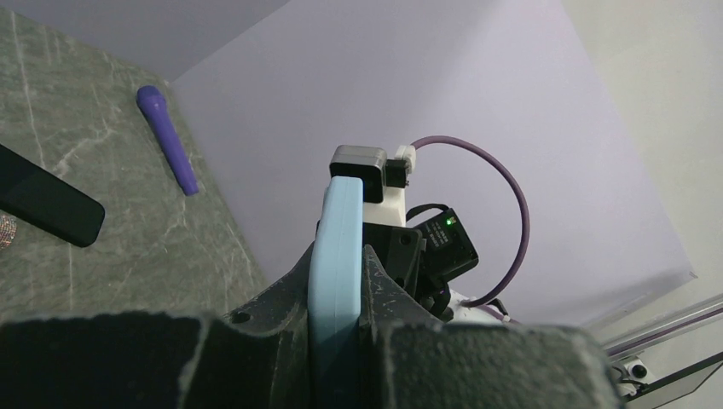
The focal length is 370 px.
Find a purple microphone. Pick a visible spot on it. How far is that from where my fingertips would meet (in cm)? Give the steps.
Where the fingertips would meet: at (345, 250), depth ≈ 14.9 cm
Purple microphone: at (149, 97), depth ≈ 72.0 cm
Ahead = object depth − fingertip depth = 72.0 − 14.9 = 57.1 cm
Right of the fingertips ≈ -41.0 cm
Down from the fingertips ≈ -23.3 cm
Total distance = √(ahead² + right² + down²) = √(57.1² + (-41.0)² + (-23.3)²) = 74.1 cm
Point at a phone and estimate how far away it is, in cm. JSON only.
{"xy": [38, 198], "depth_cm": 43.5}
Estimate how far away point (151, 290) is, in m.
0.53
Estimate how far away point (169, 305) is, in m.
0.55
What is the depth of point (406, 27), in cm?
82.7
